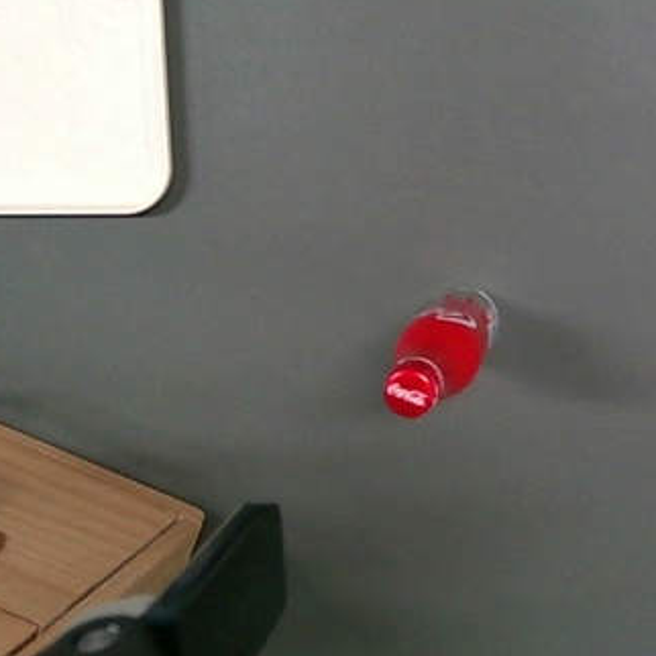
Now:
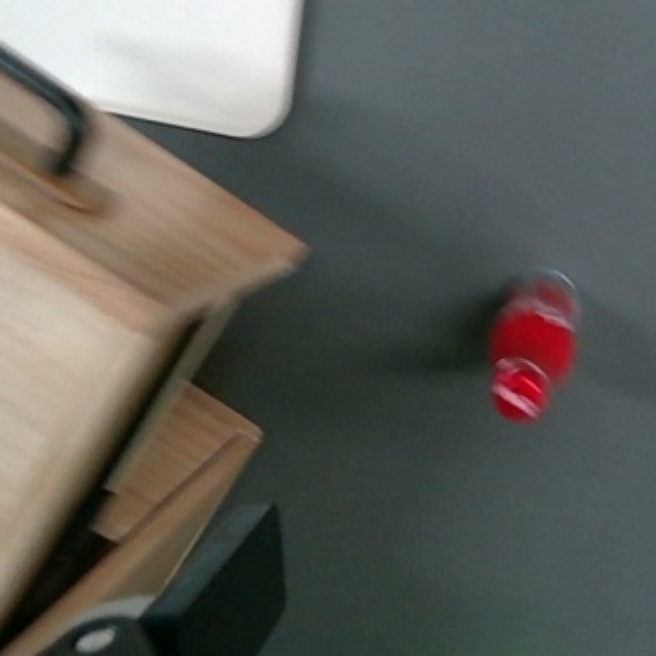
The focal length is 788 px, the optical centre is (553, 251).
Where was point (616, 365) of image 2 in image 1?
[550, 370]
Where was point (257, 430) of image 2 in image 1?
[198, 512]
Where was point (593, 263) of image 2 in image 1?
[504, 270]
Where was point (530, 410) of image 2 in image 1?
[425, 403]
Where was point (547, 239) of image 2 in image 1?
[452, 255]
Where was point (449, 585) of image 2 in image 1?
[429, 641]
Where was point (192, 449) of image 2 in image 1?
[126, 538]
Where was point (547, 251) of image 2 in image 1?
[455, 267]
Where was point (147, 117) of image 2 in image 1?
[38, 212]
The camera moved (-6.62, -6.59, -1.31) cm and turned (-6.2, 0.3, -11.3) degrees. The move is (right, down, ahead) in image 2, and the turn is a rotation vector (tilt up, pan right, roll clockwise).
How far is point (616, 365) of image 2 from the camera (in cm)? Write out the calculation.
Same point in image 1: (550, 370)
Lens distortion: small
Without the rotation = (550, 370) rotated by (6.2, -0.3, 11.3) degrees = (531, 281)
Parallax in x = 531 - 616 = -85 px
Pixels from centre = 531 - 553 = -22 px
Depth = (focal length * move right - pixels from centre * move ahead) / parallax = (788 * (-6.62) - (-22) * (-1.31)) / (-85) = (-5216.56 - 28.82) / (-85) = -5245.38 / (-85) = 61.7 cm
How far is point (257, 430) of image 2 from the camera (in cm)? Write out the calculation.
Same point in image 1: (198, 512)
Lens distortion: small
Without the rotation = (198, 512) rotated by (6.2, -0.3, 11.3) degrees = (167, 349)
Parallax in x = 167 - 257 = -90 px
Pixels from centre = 167 - 553 = -386 px
Depth = (focal length * move right - pixels from centre * move ahead) / parallax = (788 * (-6.62) - (-386) * (-1.31)) / (-90) = (-5216.56 - 505.66) / (-90) = -5722.22 / (-90) = 63.6 cm
